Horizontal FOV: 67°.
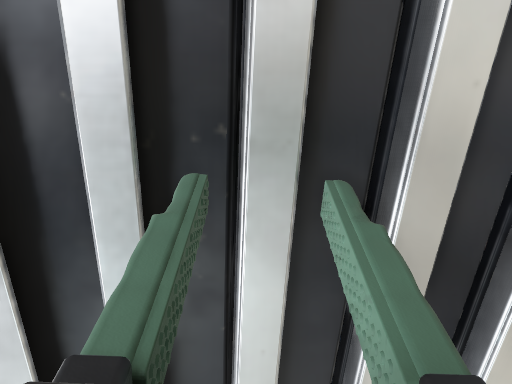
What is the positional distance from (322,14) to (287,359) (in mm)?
203

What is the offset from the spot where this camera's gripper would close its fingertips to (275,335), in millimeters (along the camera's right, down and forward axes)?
(6, 76, 41)

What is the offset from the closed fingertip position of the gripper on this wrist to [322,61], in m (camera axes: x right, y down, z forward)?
(0.025, -0.059, 0.003)

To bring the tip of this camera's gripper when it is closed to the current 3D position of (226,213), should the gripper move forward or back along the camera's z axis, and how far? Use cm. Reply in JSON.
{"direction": "forward", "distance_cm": 3.7}

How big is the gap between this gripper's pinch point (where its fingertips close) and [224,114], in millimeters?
44

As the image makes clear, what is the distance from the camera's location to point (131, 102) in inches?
6.22

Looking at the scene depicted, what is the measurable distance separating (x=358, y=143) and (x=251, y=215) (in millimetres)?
63

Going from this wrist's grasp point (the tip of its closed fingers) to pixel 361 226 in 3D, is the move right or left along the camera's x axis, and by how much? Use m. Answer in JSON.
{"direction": "right", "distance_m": 0.031}

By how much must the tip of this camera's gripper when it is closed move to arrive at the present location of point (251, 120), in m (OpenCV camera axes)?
(-0.006, -0.030, -0.009)

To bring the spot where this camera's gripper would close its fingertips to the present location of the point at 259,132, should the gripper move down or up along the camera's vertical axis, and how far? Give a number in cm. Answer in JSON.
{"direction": "up", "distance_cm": 2.6}

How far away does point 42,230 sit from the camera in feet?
0.690

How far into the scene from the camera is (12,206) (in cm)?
20.4

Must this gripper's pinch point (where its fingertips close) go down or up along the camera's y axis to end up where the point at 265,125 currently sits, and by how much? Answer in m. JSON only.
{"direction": "up", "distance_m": 0.029}

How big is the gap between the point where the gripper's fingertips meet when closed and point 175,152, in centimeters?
5.3

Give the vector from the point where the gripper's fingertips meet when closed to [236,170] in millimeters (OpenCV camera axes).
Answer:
(-20, -19, 152)

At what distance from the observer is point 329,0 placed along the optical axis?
6.35 inches

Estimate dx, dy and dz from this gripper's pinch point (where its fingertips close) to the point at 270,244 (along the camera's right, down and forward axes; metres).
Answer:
(0.003, 0.024, 0.016)

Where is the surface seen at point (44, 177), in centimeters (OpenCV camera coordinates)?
(-10.8, -0.7, 19.7)

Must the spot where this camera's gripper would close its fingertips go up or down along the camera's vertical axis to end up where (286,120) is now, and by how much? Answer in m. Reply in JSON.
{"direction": "up", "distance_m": 0.030}

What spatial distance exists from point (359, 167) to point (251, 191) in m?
0.059
